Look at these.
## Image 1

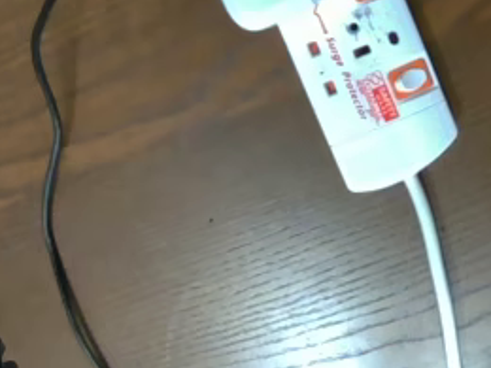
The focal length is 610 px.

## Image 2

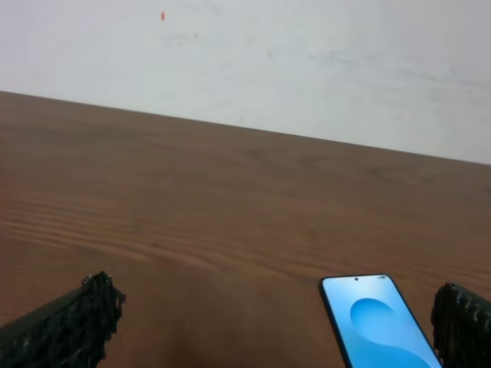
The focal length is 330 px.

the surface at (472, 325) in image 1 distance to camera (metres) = 0.358
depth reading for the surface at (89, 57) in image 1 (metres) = 0.370
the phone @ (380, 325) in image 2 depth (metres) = 0.271
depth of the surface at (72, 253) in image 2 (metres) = 0.324
